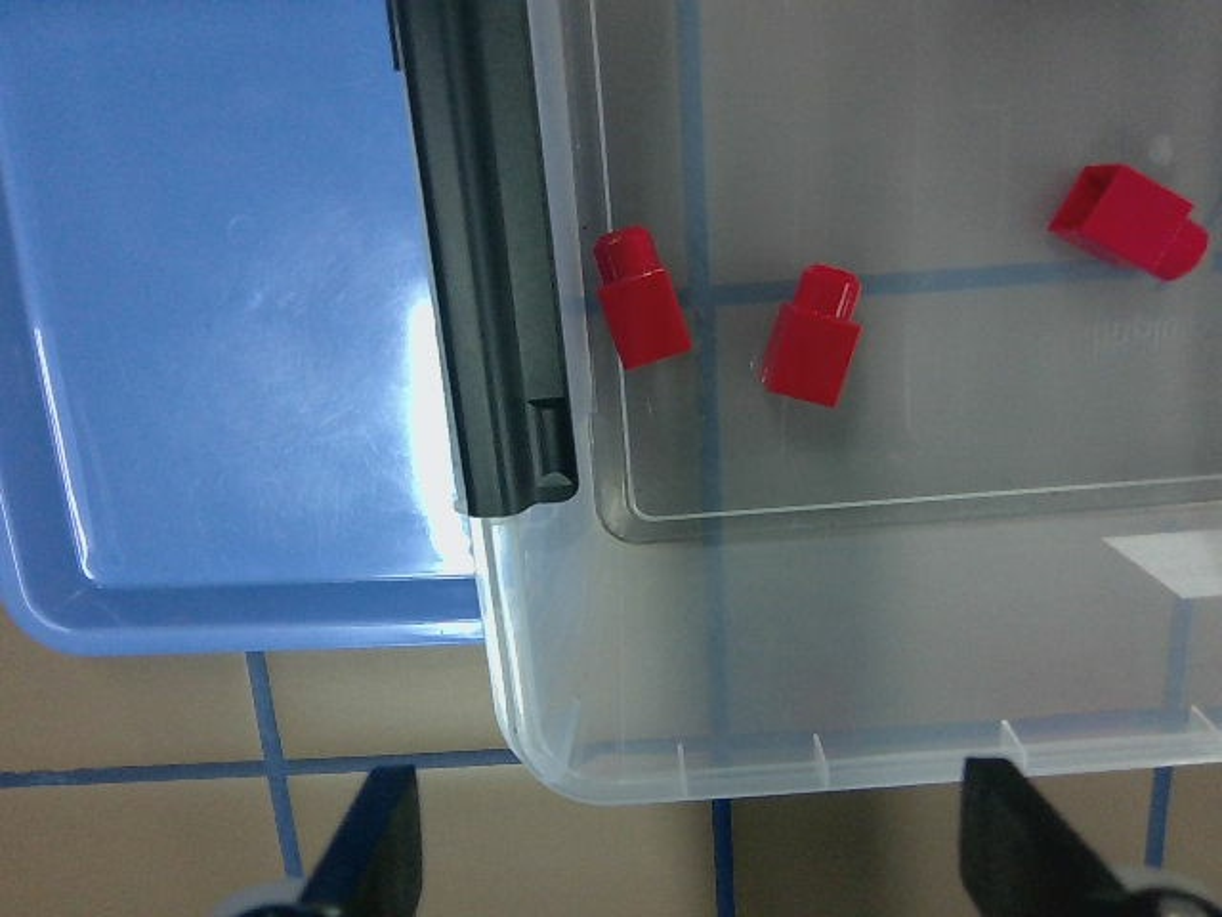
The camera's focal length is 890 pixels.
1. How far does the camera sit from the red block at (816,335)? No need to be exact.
The depth is 37 cm.
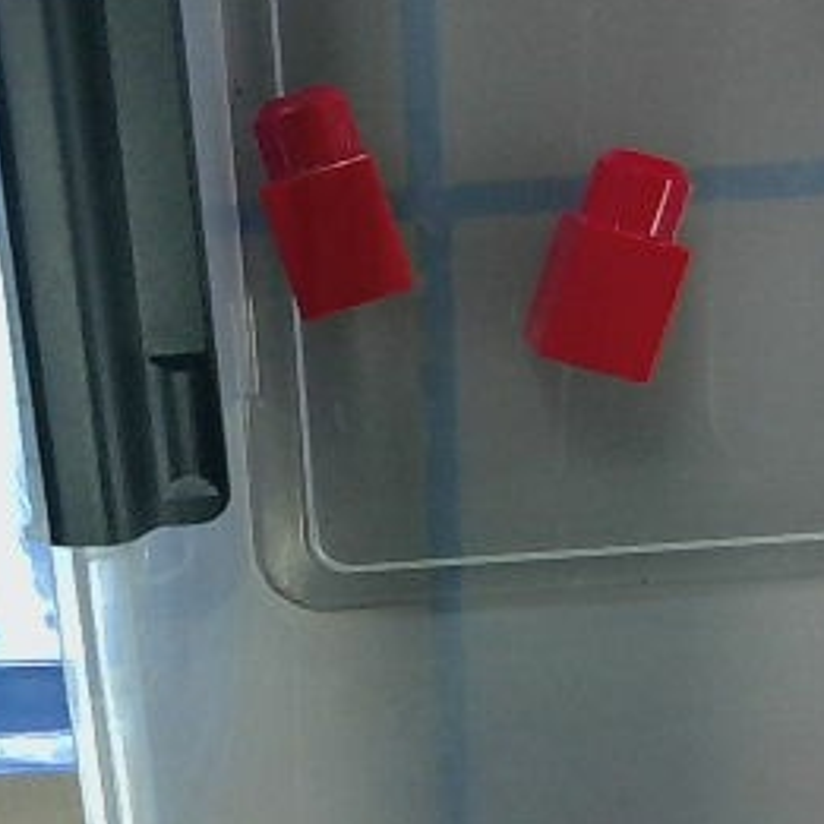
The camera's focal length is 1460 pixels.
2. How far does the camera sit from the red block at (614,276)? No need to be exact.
The depth is 38 cm.
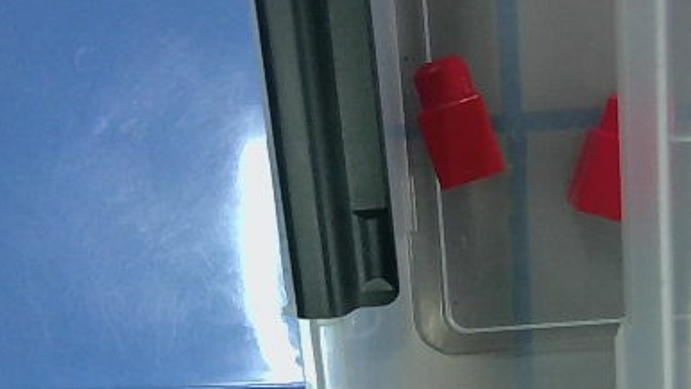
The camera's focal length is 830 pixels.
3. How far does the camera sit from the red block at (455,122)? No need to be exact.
The depth is 37 cm.
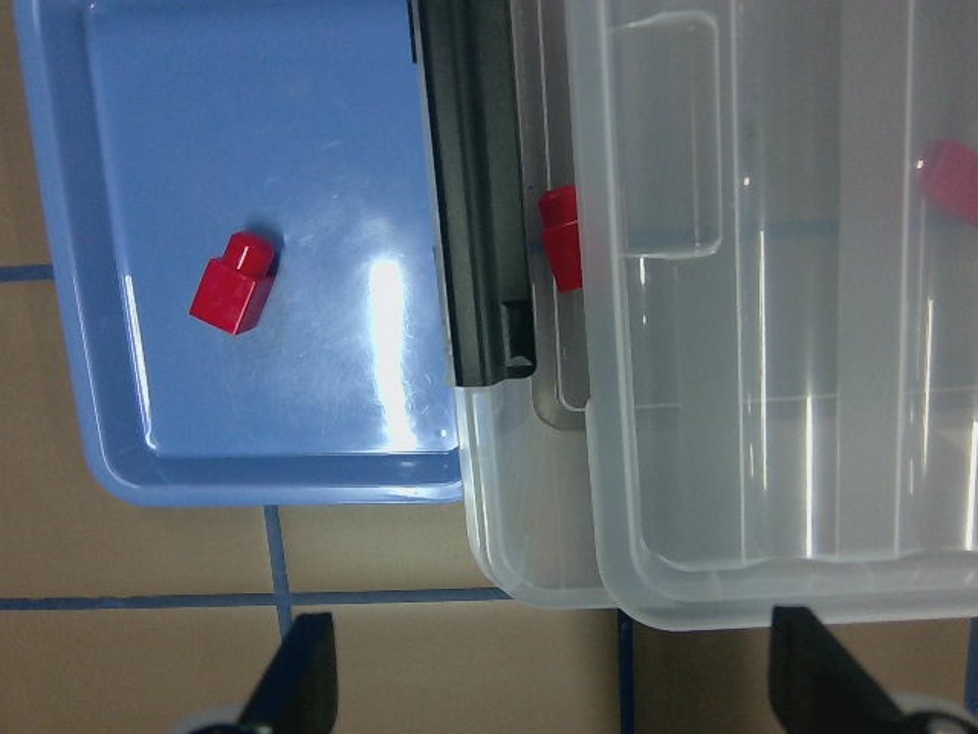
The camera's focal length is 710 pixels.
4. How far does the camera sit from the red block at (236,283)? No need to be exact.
The depth is 42 cm.
